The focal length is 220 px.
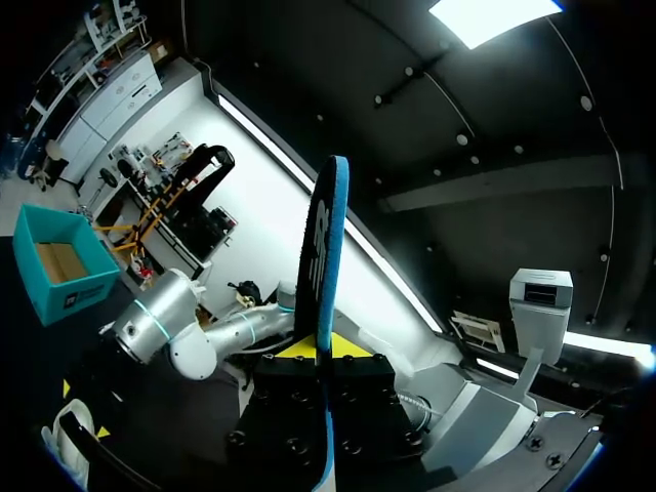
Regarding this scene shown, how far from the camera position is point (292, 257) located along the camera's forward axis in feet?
10.583

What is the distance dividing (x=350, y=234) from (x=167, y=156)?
327.2 centimetres

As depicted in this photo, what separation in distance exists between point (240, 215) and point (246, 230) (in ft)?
0.751

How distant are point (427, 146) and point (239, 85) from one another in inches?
113.42

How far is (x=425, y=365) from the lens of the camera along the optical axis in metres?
4.043

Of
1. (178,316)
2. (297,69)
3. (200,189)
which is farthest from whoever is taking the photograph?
(297,69)

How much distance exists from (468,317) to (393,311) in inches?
59.07

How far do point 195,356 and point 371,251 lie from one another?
10.966 feet

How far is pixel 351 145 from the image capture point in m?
3.005

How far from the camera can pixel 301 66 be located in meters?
2.148

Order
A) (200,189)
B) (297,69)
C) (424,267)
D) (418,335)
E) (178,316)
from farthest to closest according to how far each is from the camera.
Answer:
(418,335), (424,267), (297,69), (200,189), (178,316)

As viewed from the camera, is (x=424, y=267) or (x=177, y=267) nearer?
(x=177, y=267)

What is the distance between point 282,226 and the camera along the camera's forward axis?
3164 mm

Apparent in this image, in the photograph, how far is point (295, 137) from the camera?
283.3cm

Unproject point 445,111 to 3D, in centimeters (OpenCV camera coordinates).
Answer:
(114.3, -134.6, 152.6)

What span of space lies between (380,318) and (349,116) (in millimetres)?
3404

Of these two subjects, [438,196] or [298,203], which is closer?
[438,196]

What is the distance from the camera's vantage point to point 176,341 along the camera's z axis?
27.9 cm

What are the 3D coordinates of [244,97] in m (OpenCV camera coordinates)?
(-1.234, -2.314, 2.495)

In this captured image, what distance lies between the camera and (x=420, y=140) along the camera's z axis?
2.062 m

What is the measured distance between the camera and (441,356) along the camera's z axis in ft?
13.173

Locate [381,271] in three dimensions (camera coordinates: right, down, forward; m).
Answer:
(1.001, 0.357, 3.817)
